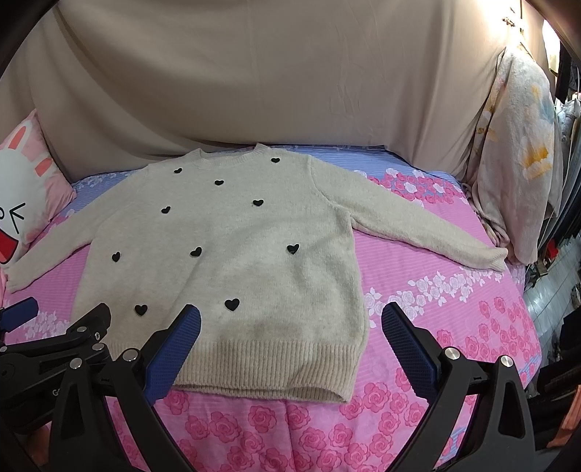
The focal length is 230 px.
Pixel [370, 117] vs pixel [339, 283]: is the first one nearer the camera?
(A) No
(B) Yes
A
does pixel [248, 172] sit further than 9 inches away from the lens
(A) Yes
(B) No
A
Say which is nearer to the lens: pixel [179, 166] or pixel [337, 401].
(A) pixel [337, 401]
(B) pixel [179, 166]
A
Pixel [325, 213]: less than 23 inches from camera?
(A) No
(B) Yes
B
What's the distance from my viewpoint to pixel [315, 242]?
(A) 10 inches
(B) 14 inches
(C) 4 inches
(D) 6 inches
B
